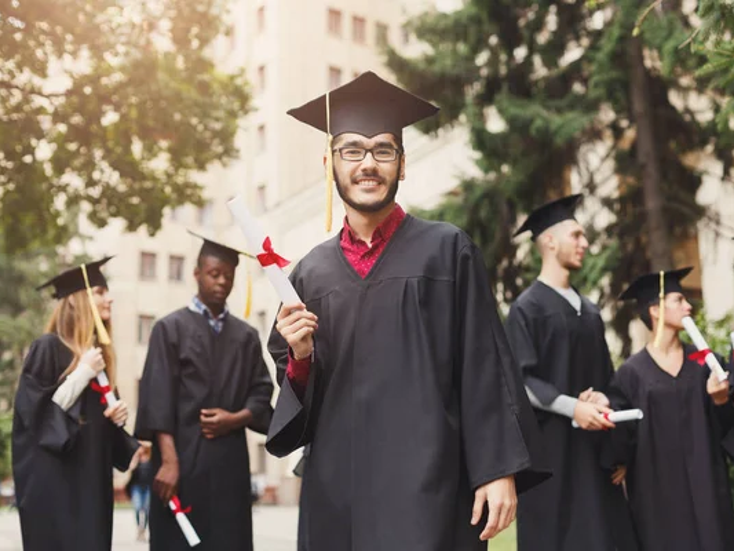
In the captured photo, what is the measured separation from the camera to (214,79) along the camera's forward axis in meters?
14.6

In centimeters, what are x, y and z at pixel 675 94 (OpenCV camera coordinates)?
(442, -259, 1421)

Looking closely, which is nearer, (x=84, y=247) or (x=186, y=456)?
(x=186, y=456)

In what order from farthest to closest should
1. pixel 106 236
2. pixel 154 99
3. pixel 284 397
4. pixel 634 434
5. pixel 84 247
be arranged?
pixel 106 236
pixel 84 247
pixel 154 99
pixel 634 434
pixel 284 397

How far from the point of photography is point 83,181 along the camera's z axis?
13797mm

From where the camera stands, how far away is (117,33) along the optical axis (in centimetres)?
1215

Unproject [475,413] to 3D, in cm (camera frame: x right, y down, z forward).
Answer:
(36, 46, 331)

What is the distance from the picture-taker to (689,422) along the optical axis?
6.59 m

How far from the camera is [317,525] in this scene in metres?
3.39

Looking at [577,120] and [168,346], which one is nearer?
[168,346]

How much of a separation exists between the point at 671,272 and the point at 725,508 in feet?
5.40

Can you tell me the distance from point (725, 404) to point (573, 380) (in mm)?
1331

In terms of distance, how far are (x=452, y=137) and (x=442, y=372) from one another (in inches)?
929

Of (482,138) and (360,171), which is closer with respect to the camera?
(360,171)

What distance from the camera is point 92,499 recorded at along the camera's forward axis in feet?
20.3

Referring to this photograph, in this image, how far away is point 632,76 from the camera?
1330 cm

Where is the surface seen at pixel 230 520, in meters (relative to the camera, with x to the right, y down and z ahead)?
(-0.88, 1.57, 6.42)

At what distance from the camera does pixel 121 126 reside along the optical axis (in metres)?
13.1

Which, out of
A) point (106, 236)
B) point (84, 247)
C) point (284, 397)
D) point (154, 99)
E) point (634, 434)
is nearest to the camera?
point (284, 397)

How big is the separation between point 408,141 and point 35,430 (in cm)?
2395

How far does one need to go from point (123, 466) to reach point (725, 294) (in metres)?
14.3

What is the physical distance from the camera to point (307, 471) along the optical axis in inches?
138

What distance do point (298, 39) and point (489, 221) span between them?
2873 centimetres
